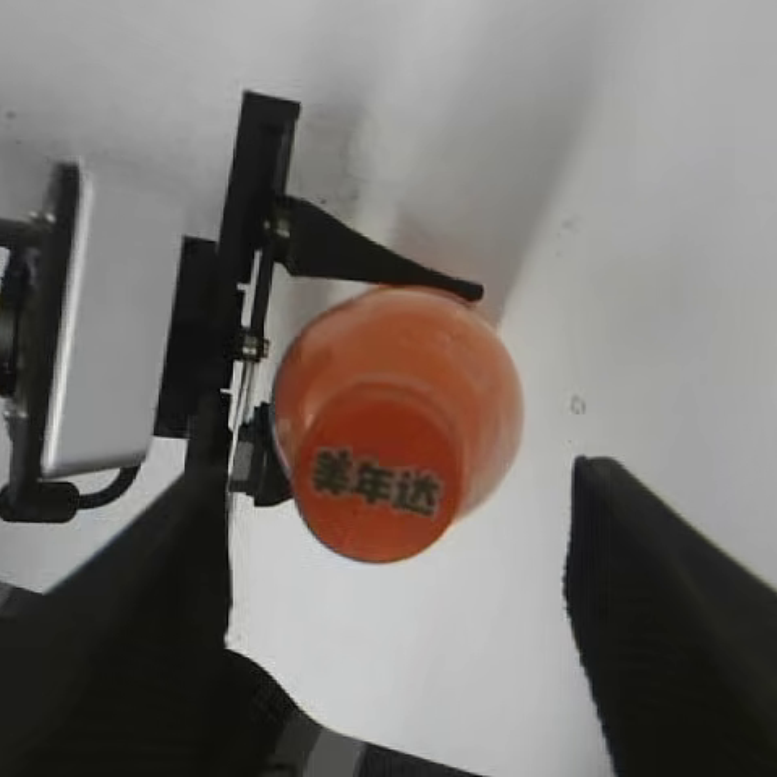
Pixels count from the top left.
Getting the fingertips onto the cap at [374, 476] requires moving 0.004 m to the left, 0.006 m up and 0.004 m forward.
